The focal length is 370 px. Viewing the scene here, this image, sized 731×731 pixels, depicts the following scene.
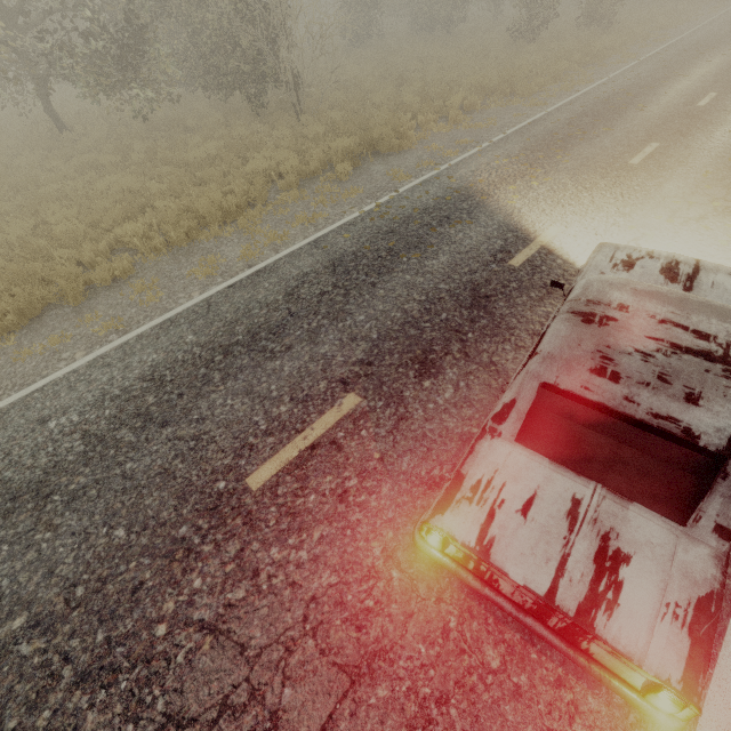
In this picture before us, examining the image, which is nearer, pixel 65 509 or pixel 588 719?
pixel 588 719

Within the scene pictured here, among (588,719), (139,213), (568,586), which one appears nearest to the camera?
(568,586)

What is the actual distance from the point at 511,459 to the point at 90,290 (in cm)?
795

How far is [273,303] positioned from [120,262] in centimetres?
362

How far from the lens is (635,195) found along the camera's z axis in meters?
7.02

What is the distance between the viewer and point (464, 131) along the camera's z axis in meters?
11.4

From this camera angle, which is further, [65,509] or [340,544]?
[65,509]

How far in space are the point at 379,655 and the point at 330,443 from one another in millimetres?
1840

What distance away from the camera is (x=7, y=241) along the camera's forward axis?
8562 millimetres

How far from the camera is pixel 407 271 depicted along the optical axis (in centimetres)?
600

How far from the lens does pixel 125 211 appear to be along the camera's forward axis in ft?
29.0

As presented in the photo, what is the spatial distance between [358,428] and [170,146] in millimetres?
13775

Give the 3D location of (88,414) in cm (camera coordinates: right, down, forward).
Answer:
(-347, 61, 457)

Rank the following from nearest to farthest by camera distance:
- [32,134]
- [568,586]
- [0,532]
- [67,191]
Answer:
[568,586] → [0,532] → [67,191] → [32,134]

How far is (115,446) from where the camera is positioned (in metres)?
4.16

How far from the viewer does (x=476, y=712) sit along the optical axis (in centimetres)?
247

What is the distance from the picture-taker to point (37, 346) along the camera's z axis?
5.96 meters

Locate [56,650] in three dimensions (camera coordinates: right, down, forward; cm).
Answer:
(-242, 223, 286)

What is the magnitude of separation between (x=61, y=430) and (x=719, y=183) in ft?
38.5

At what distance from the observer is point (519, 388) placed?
2.76 m

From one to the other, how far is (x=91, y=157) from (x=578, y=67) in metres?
19.0

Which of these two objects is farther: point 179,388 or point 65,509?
point 179,388

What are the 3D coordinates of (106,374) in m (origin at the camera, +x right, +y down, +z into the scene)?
(-3.60, 0.12, 5.08)
